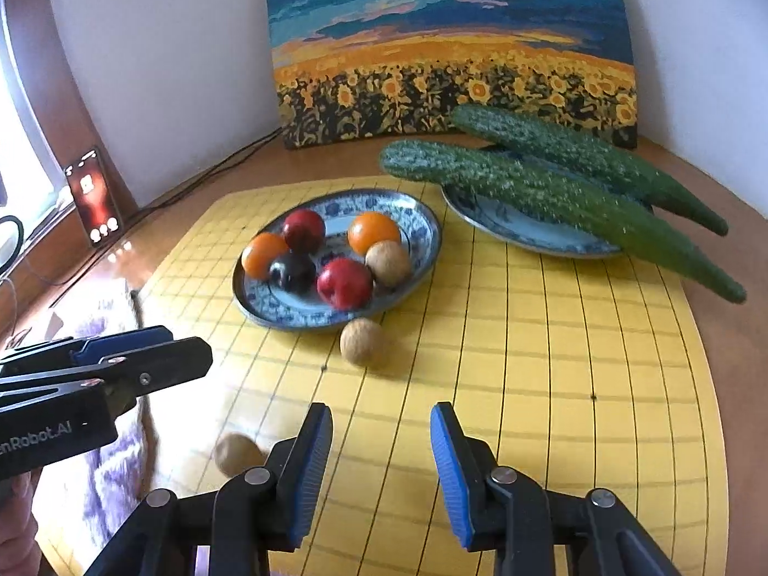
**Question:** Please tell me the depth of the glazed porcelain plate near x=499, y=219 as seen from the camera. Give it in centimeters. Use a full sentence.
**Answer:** Measured from the camera, the glazed porcelain plate near x=499, y=219 is 22.8 cm away.

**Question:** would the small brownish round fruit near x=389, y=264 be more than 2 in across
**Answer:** Nope

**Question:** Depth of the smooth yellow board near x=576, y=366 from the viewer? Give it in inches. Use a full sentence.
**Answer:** The estimated depth of the smooth yellow board near x=576, y=366 from the camera is 6.1 in.

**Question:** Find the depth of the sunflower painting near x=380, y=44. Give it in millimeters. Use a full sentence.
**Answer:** The sunflower painting near x=380, y=44 lies at roughly 321 mm from the camera.

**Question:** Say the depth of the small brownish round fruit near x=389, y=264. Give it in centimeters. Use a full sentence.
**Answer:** The distance between the lens and the small brownish round fruit near x=389, y=264 is 18.4 cm.

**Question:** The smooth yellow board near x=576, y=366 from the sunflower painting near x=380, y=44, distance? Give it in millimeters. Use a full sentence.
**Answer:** In the real scene, the smooth yellow board near x=576, y=366 and the sunflower painting near x=380, y=44 are separated by 426 mm, point to point.

